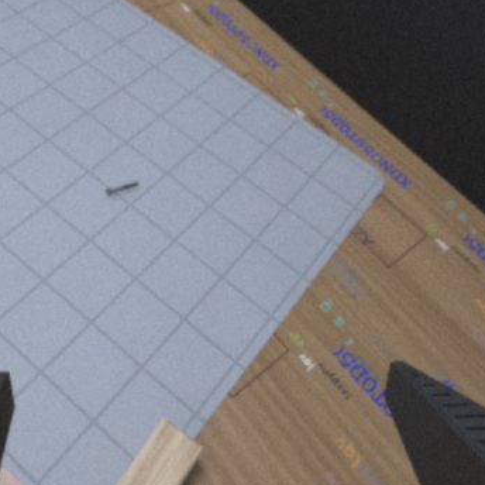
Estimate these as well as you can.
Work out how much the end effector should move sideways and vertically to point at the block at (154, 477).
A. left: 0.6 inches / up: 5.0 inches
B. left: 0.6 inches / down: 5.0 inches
B. left: 0.6 inches / down: 5.0 inches
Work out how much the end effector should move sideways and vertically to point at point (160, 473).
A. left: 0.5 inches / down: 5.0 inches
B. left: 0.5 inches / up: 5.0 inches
A. left: 0.5 inches / down: 5.0 inches
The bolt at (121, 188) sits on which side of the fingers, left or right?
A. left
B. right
A. left
